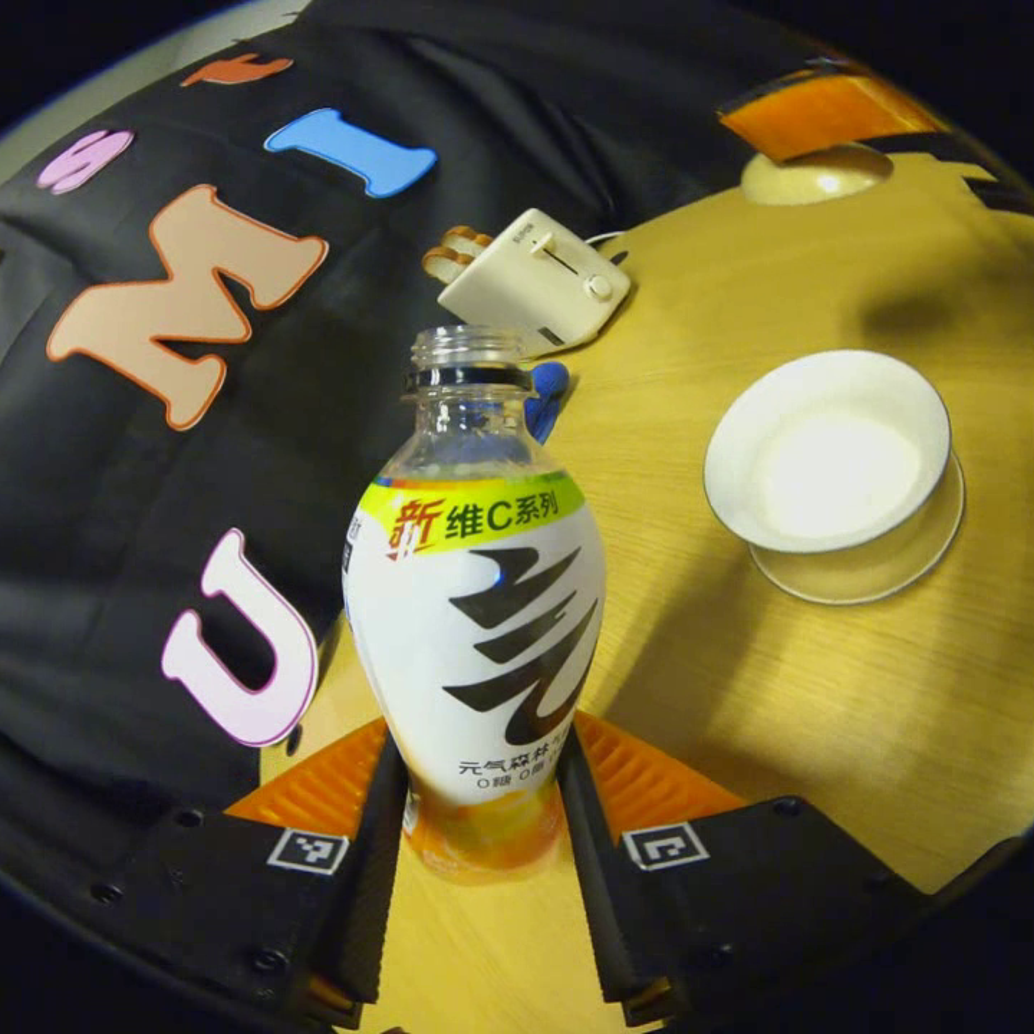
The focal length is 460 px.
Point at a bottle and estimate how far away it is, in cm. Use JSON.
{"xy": [471, 557], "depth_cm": 8.2}
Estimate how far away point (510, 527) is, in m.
0.084
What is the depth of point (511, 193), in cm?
59.0
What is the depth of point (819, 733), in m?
0.106
